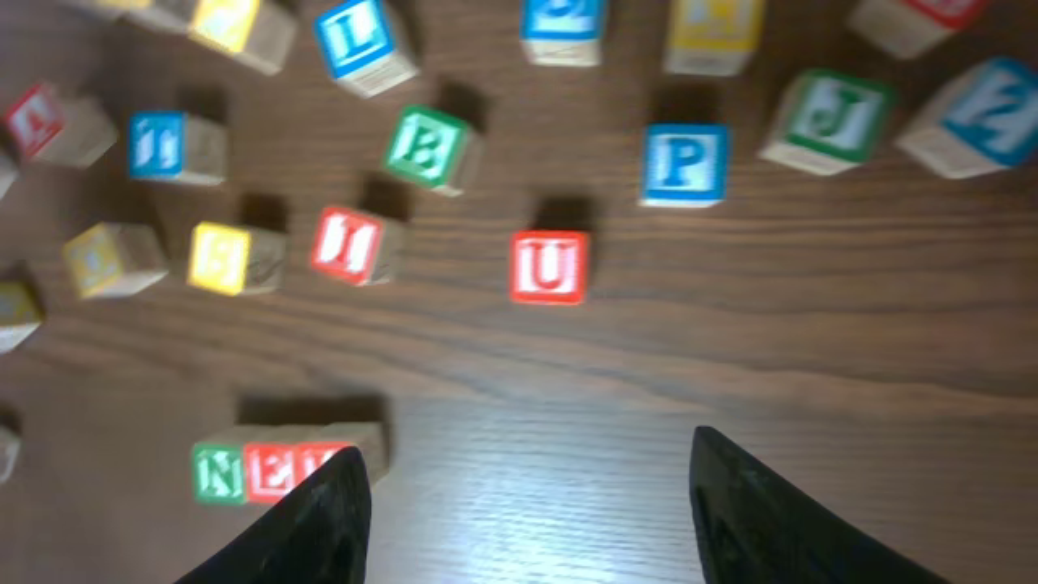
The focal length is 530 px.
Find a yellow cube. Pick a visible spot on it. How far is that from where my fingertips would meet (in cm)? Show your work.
Where the fingertips would meet: at (512, 482), depth: about 9.5 cm
Yellow cube: at (235, 252), depth: about 25.3 cm
Forward = object depth - fingertip depth = 25.3 - 9.5 = 15.8 cm
Right of the fingertips: about -13.4 cm
Down from the fingertips: about -5.3 cm
Straight-line distance = sqrt(forward^2 + right^2 + down^2) = sqrt(15.8^2 + (-13.4)^2 + (-5.3)^2) = 21.4 cm
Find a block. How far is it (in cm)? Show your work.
Position in the image: (970, 135)
Opposite edges: (944, 90), (1024, 161)
Span in the image = sqrt((1024 - 944)^2 + (161 - 90)^2) = 107 px
Physical span: about 3.6 cm
Distance = focal length * physical span / span in the image = 530 * 3.6 / 107 = 17.8 cm
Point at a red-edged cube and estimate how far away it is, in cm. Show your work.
Position in the image: (549, 252)
Opposite edges: (511, 267), (587, 267)
Span in the image = 587 - 511 = 76 px
Physical span: about 3.2 cm
Distance = focal length * physical span / span in the image = 530 * 3.2 / 76 = 22.3 cm
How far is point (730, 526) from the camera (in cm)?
8.0
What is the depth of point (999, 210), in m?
0.213
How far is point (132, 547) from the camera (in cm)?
31.5
